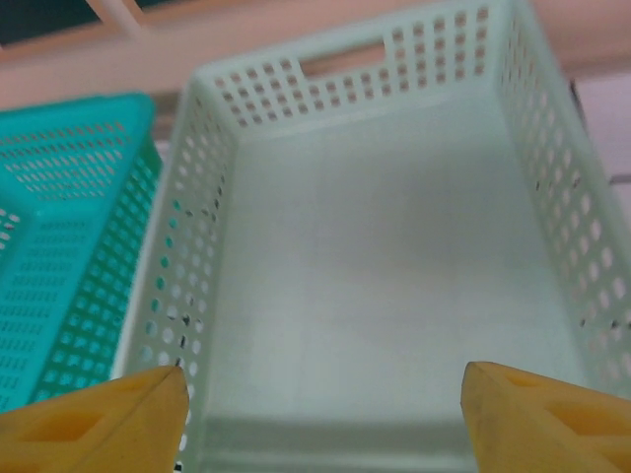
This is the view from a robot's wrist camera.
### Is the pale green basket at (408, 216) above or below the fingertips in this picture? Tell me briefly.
The pale green basket at (408, 216) appears above the fingertips in the picture.

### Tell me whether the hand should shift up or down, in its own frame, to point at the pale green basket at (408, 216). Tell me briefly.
It's down.

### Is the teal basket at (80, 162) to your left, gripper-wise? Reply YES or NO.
YES

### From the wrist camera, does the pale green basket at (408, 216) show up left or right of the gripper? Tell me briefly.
It's right for the pale green basket at (408, 216).

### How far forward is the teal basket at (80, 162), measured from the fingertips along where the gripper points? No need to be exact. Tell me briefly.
Estimated 27 cm.

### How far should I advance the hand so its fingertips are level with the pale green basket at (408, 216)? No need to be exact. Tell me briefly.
Around 20 cm to go.

